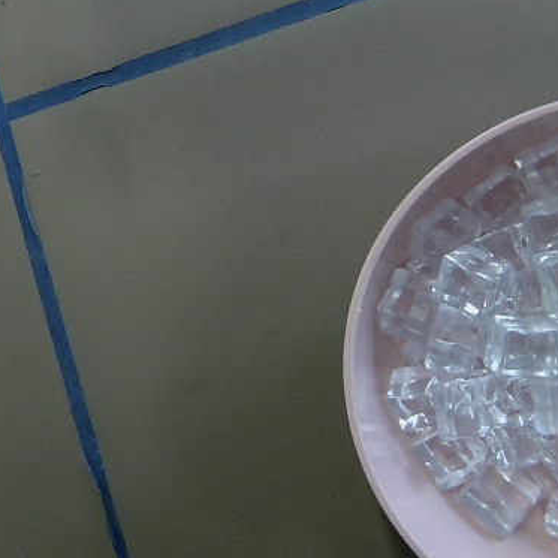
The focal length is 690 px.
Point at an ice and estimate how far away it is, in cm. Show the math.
Location: (498, 498)
Endpoints: (479, 521), (518, 472)
Apparent span = sqrt((518 - 479)**2 + (521 - 472)**2) = 63 px
True span ~ 2.7 cm
Depth = focal length * true span / apparent span = 690 * 2.7 / 63 = 29.6 cm
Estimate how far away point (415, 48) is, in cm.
34.4
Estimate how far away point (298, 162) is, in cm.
35.6
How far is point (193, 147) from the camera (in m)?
0.366
